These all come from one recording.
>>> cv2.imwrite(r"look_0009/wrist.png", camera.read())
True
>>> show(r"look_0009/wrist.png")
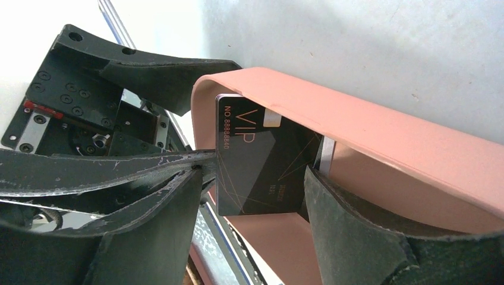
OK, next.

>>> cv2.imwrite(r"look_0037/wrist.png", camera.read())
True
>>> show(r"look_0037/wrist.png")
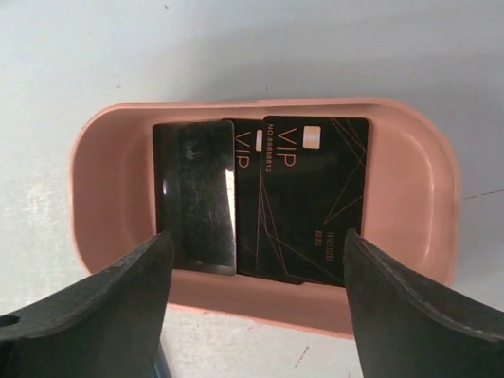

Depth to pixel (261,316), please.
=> About 20.2cm
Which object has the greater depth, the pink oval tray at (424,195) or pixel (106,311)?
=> The pink oval tray at (424,195)
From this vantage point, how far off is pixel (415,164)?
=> About 19.6cm
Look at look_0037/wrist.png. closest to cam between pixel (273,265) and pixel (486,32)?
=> Pixel (486,32)
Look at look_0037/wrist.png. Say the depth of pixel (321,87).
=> About 21.0cm
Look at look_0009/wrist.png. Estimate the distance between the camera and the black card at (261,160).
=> About 14.1cm
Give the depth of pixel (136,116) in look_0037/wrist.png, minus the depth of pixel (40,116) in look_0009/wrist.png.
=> 6.3cm
